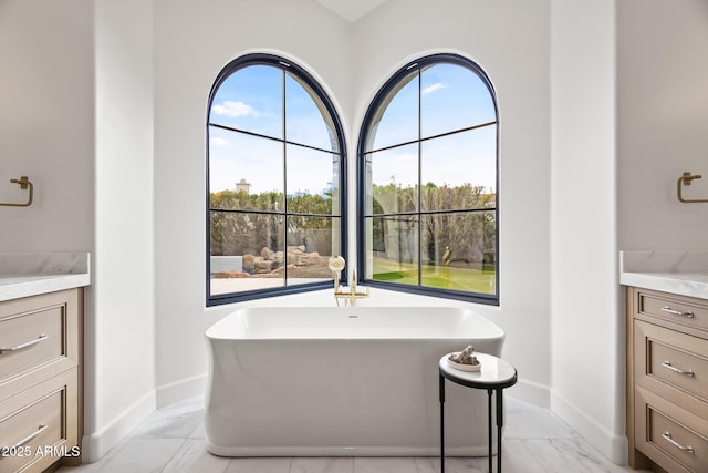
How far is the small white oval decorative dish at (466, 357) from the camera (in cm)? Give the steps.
Edges: (447, 361), (479, 361)
Actual size ≈ 13.7 cm
Size in the image = 479 - 447 = 32 px
Focal length ≈ 350 px
Distance from the camera = focal length × actual size / size in the image = 350 × 13.7 / 32 = 149.8 cm
